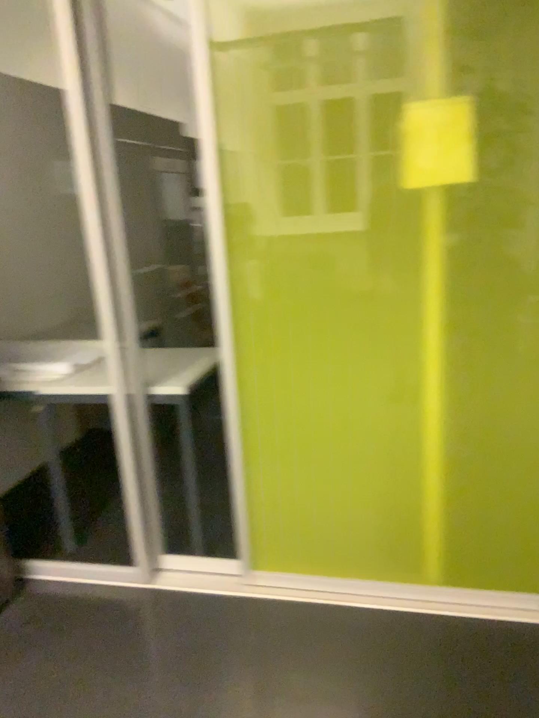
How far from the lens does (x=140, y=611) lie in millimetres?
2092

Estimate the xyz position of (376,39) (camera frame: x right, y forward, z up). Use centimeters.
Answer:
(30, 168, 87)

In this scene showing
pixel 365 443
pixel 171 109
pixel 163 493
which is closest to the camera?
pixel 171 109

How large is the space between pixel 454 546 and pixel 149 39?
6.19 feet

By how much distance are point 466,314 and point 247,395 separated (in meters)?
0.75

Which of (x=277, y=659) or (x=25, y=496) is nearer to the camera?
(x=277, y=659)

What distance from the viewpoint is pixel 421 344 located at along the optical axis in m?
1.86

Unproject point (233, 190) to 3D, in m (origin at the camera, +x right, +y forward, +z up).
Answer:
(-0.11, 1.85, 0.49)

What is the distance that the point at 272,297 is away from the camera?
6.35ft

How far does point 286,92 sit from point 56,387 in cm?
136

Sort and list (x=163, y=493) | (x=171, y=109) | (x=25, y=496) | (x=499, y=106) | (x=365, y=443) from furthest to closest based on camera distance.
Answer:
(x=163, y=493) > (x=25, y=496) > (x=365, y=443) > (x=171, y=109) > (x=499, y=106)

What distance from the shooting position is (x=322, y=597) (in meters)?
2.09

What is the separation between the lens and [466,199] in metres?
1.73

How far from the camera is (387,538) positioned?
6.74 ft

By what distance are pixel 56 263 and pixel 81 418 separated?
0.88m

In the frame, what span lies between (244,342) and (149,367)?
425mm

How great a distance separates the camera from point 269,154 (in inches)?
71.4

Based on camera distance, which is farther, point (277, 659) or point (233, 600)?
point (233, 600)

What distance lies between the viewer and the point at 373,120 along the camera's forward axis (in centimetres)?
173

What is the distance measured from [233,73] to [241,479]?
4.28 ft

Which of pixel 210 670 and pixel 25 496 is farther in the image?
pixel 25 496

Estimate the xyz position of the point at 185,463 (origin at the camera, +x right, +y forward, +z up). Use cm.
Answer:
(-42, 301, -56)

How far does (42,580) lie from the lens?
228 centimetres
